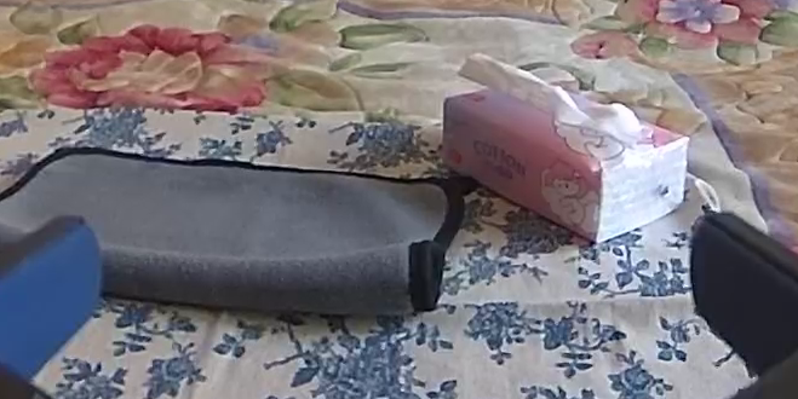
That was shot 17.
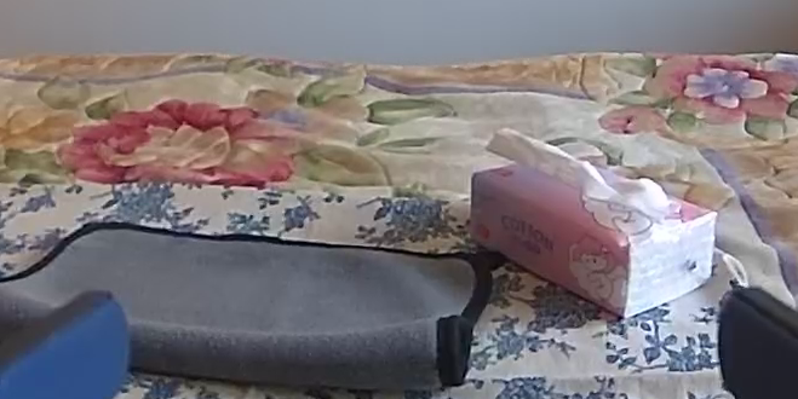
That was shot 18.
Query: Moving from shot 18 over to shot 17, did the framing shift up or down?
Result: down
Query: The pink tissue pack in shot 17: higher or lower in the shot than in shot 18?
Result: higher
